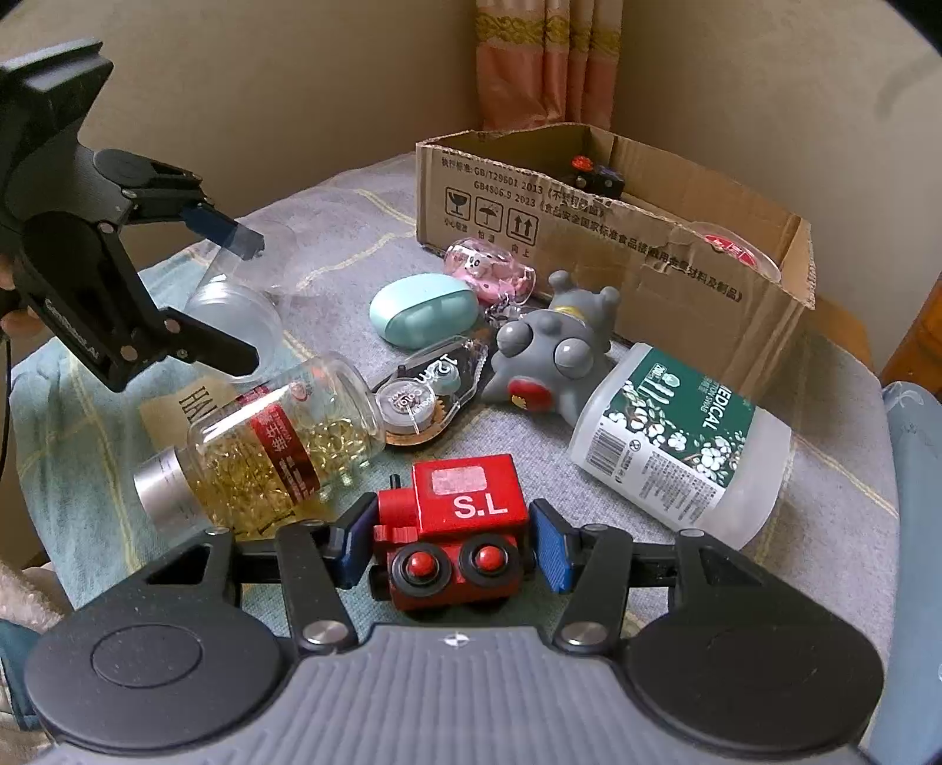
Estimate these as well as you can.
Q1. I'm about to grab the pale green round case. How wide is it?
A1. about 6 centimeters

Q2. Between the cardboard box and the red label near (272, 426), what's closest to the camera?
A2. the red label

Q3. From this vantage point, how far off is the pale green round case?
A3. about 22 centimeters

